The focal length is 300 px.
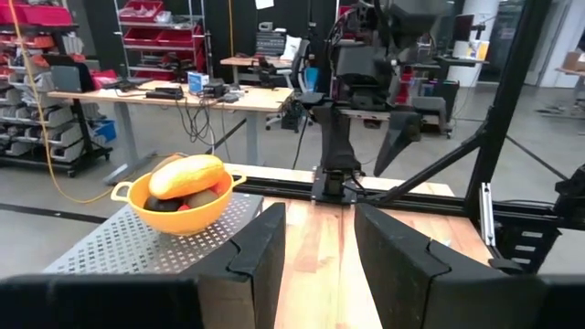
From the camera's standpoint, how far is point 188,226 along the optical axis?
0.403m

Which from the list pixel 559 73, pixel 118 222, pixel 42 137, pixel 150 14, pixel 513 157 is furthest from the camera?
pixel 559 73

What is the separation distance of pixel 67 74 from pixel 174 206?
2.577m

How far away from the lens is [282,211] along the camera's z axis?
0.098 meters

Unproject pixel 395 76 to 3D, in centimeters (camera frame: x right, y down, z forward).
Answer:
(12.8, -11.6, 37.4)

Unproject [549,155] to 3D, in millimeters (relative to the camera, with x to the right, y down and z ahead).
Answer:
(2887, -130, 3312)

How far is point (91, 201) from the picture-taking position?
91.77 inches

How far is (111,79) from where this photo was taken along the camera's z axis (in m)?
2.486

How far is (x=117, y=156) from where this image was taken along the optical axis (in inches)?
122.44

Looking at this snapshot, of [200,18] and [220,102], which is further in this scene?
[200,18]

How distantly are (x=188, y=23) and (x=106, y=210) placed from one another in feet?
12.133

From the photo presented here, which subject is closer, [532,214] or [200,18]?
[532,214]

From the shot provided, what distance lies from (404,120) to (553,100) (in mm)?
6745

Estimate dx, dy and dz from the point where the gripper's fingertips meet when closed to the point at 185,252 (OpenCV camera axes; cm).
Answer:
(-16.6, 10.2, 30.8)

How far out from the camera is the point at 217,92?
228.1cm

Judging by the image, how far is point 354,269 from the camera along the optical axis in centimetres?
60.5

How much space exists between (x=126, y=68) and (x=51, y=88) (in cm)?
270.2

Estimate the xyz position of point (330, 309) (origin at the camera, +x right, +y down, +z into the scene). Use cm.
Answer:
(6.3, 25.0, 51.7)

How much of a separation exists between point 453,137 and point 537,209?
11.451 ft

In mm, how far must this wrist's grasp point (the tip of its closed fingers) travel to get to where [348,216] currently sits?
691

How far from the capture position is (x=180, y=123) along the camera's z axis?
3.991m

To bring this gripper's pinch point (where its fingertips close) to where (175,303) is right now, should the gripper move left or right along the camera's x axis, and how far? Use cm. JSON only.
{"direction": "left", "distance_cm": 2.4}

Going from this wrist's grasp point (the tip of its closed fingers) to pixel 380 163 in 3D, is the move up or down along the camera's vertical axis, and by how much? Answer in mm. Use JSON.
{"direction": "up", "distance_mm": 24}

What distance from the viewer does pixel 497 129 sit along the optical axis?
68.2 cm

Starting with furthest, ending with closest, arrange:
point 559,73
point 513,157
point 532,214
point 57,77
point 559,73, point 513,157, point 57,77, point 532,214

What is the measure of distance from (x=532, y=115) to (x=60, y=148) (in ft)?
21.329

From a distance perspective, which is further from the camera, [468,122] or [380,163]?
[468,122]
